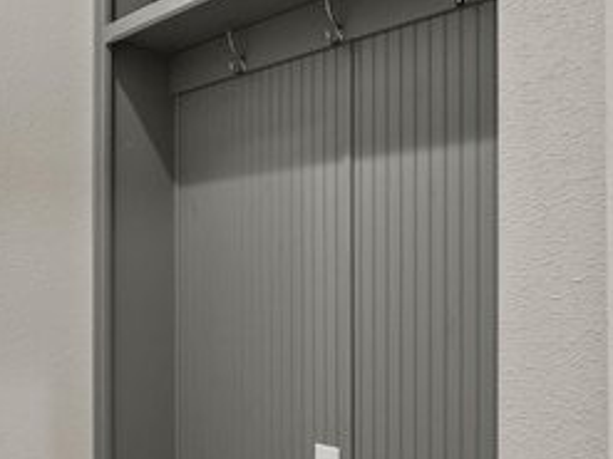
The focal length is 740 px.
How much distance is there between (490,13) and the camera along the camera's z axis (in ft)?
4.98

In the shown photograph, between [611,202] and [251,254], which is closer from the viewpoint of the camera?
[611,202]

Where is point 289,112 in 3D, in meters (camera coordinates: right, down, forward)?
(-0.05, -0.29, 1.89)

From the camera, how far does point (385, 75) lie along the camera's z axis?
1700 millimetres

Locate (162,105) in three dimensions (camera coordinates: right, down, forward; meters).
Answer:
(-0.43, -0.36, 2.15)

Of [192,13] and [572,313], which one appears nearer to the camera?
[572,313]

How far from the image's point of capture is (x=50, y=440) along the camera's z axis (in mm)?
1847

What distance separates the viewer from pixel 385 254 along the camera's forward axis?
1680mm

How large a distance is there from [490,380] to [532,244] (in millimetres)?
731

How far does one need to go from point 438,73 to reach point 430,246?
363 mm

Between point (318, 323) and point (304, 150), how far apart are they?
0.43 m

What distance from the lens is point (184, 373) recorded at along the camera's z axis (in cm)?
210

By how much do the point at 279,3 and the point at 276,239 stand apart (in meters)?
0.57

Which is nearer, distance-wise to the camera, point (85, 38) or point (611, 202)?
point (611, 202)

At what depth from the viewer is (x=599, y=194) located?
77 centimetres

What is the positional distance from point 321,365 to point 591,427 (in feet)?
3.49

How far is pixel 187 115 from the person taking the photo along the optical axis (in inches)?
84.4

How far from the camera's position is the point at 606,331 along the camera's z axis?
764mm

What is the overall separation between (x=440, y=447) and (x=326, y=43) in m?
0.95

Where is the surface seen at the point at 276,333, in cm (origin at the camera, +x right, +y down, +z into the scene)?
(-8, 27, 188)

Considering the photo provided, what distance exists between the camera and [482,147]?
1.53m
